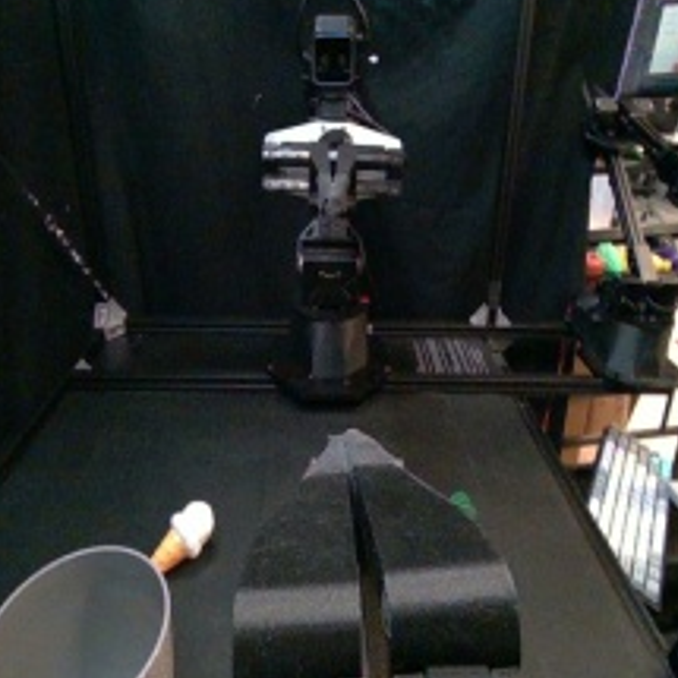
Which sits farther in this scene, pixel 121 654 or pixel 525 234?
pixel 525 234

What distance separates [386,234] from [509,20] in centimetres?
37.3

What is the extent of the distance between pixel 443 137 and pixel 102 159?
2.216 feet

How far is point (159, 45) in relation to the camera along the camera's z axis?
92.9 centimetres

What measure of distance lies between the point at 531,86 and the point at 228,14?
1.927ft

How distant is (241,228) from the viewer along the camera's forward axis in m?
1.027

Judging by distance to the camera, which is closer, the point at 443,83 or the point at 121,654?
the point at 121,654

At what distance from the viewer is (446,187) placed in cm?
101.2

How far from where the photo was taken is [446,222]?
1030mm

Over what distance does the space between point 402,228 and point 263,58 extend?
36.8 centimetres

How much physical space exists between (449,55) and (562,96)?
23.8 cm

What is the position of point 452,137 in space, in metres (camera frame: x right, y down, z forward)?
(0.224, -0.299, 0.984)

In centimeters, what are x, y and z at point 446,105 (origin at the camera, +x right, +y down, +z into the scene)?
(20.8, -33.9, 96.7)

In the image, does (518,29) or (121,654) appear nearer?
(121,654)

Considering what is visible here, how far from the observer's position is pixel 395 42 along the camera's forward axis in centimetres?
94.0

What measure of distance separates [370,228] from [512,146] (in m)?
0.303

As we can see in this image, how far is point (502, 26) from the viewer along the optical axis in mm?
933

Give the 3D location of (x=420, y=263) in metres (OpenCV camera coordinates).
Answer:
(0.173, -0.119, 1.050)

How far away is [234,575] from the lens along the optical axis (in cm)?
54.2

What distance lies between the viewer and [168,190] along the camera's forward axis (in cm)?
100.2

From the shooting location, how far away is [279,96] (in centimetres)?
96.0
